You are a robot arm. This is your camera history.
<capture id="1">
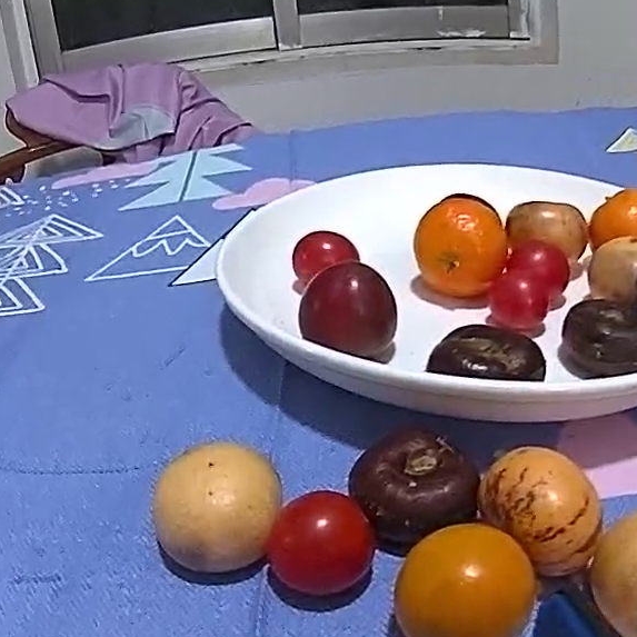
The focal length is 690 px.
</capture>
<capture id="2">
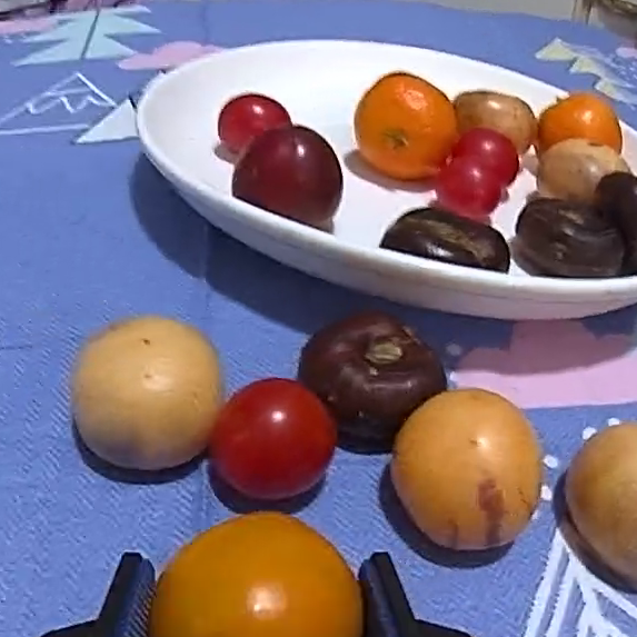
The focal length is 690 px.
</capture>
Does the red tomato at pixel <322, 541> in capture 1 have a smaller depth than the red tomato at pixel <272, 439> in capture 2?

No

